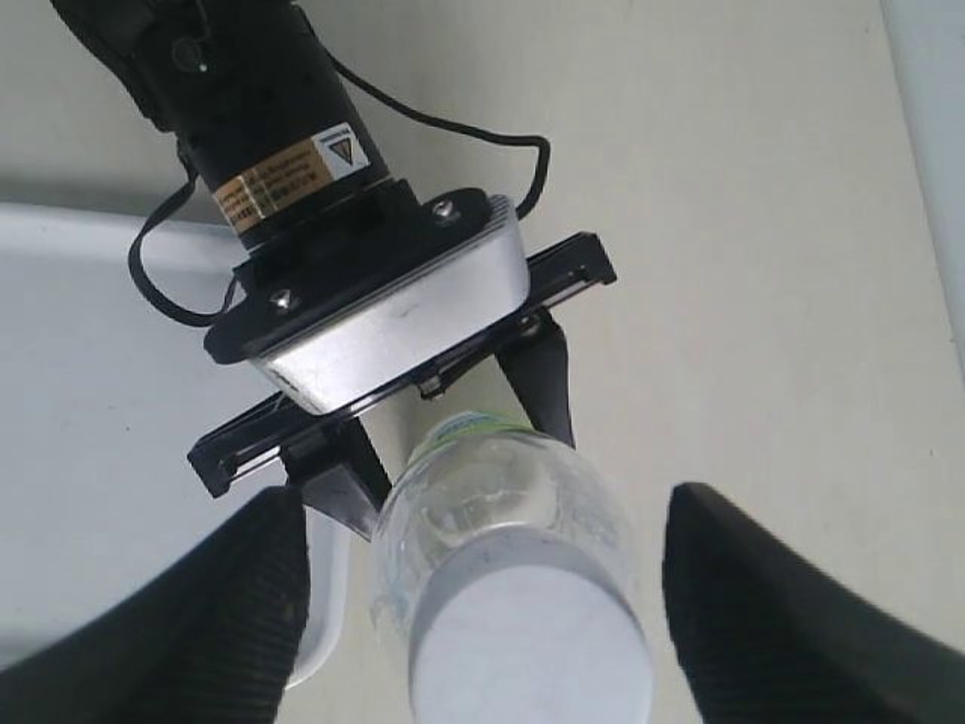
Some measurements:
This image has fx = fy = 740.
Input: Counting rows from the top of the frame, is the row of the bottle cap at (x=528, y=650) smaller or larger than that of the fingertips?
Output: Larger.
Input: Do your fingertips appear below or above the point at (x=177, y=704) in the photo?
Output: Above.
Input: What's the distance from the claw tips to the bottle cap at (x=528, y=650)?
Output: 0.017 m.
